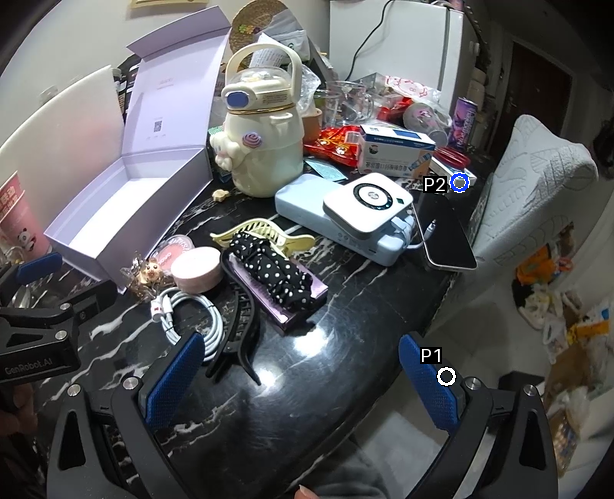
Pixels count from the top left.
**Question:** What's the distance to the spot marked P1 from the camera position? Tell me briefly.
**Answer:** Roughly 68 mm from the viewpoint.

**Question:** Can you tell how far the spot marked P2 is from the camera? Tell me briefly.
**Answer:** It's about 330 mm away.

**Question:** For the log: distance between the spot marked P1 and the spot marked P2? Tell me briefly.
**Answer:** Roughly 388 mm.

